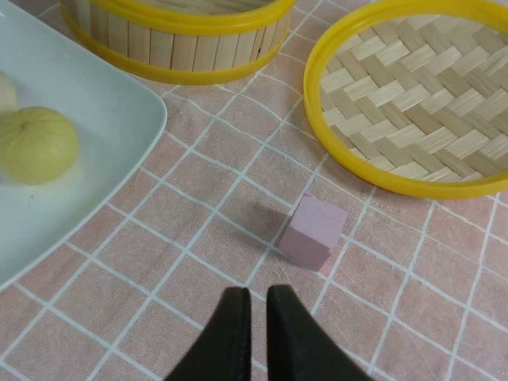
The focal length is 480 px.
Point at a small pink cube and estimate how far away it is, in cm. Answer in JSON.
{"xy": [310, 237], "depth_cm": 32.1}
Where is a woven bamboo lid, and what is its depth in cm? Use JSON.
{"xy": [436, 97], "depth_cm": 44.4}
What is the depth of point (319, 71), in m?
0.457
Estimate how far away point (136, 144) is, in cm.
36.5
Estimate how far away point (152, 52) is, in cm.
40.4
